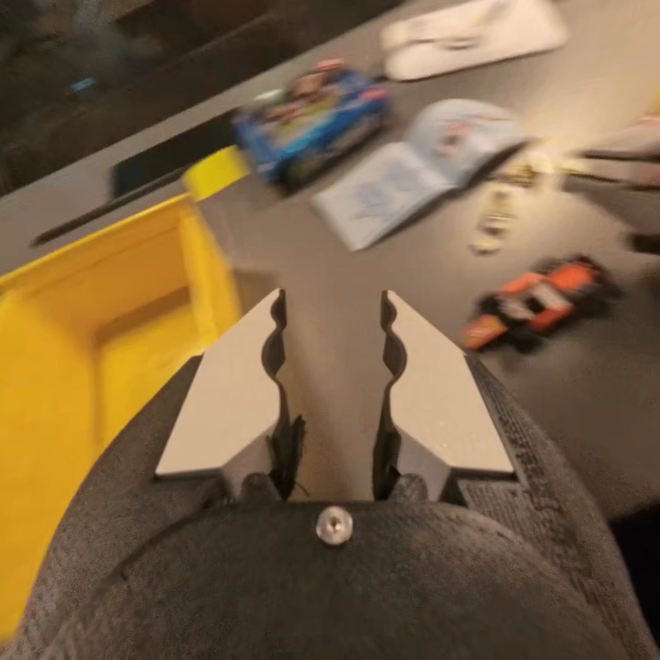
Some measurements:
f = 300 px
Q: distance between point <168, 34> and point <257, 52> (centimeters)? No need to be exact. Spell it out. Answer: Seventy-nine centimetres.
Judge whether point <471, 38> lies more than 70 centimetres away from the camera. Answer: No.
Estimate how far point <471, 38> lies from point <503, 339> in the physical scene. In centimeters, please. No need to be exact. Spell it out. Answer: Forty-seven centimetres.
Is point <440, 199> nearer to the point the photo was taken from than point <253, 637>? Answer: No.
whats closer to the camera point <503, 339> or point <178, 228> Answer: Point <503, 339>.
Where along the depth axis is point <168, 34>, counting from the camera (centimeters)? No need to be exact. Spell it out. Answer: Two hundred twelve centimetres.
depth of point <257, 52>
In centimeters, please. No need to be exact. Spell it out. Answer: One hundred ninety-one centimetres.
